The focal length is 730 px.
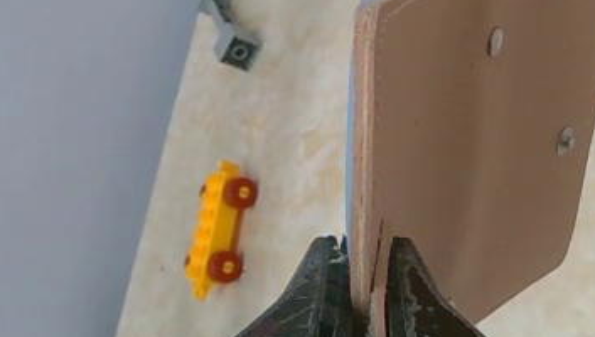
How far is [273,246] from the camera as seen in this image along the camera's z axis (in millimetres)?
593

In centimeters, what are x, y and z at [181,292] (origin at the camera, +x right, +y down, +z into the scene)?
(-10.9, 11.8, 72.1)

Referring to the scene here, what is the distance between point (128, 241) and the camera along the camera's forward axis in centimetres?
90.1

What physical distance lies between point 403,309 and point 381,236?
0.04 m

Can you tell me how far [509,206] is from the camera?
0.612 feet

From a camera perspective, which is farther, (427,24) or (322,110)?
(322,110)

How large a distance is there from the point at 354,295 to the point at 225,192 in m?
0.53

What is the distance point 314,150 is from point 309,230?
6.5cm

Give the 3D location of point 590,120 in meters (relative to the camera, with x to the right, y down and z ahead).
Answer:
(0.087, -0.014, 0.208)

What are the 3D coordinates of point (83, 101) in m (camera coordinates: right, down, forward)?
(-0.243, -0.077, 0.874)

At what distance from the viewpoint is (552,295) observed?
350 mm

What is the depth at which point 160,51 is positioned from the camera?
920 millimetres

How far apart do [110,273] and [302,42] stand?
406 mm

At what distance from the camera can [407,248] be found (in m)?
0.13

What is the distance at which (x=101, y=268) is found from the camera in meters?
0.88

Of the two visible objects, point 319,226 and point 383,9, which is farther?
point 319,226

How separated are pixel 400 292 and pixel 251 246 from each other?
51.9cm

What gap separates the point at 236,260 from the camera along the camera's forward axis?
2.064 ft

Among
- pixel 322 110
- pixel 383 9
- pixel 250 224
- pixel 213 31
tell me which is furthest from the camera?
pixel 213 31

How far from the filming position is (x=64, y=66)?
864 millimetres

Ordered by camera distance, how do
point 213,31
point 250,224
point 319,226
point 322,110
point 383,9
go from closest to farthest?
point 383,9 → point 319,226 → point 322,110 → point 250,224 → point 213,31

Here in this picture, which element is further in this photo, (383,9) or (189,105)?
(189,105)
